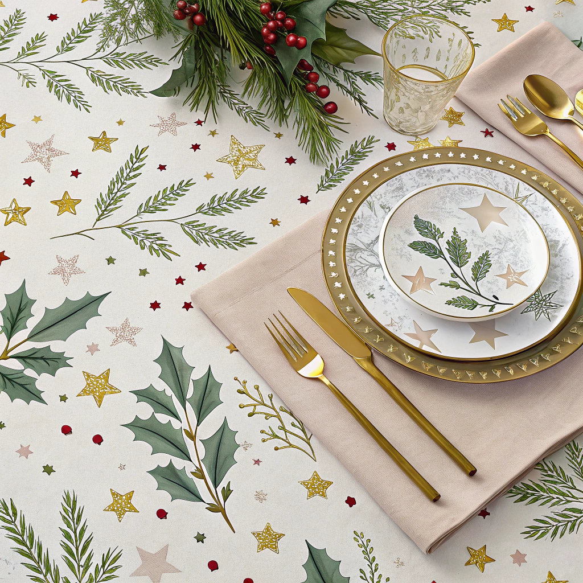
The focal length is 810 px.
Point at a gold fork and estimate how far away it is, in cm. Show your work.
Location: (315, 369)
Endpoints: (270, 319), (438, 499)
Size in pixels = √((438 − 270)² + (499 − 319)²) = 246 px
Physical size ≈ 20.9 cm
Distance = focal length × physical size / size in pixels = 810 × 20.9 / 246 = 68.8 cm
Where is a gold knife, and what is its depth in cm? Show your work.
Location: (369, 366)
Endpoints: (294, 287), (472, 475)
Size in pixels = √((472 − 294)² + (475 − 287)²) = 259 px
Physical size ≈ 21.8 cm
Distance = focal length × physical size / size in pixels = 810 × 21.8 / 259 = 68.2 cm
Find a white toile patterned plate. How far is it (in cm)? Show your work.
Location: (463, 251)
Endpoints: (380, 236), (548, 266)
Size in pixels = √((548 − 380)² + (266 − 236)²) = 171 px
Physical size ≈ 14.5 cm
Distance = focal length × physical size / size in pixels = 810 × 14.5 / 171 = 68.7 cm
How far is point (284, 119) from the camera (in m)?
0.814
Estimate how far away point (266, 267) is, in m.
0.727
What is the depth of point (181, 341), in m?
0.714
